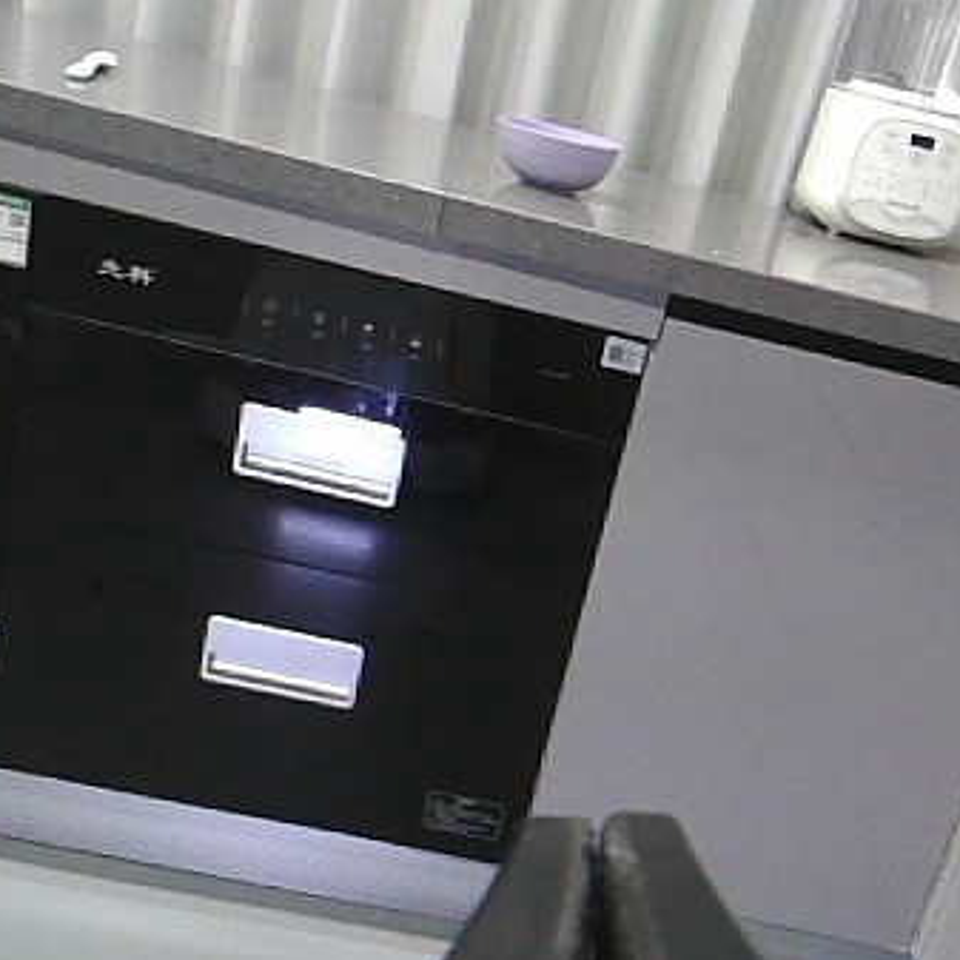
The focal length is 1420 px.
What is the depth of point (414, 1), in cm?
190.3
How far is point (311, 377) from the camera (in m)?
1.409
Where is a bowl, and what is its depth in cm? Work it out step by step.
Location: (562, 158)
Edge pixels: (499, 142), (606, 171)
Apparent size = √((606 − 499)² + (171 − 142)²) = 111 px
Actual size ≈ 11.7 cm
Distance from the camera = focal length × actual size ÷ apparent size = 1420 × 11.7 ÷ 111 = 149.7 cm
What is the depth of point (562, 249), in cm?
134.4
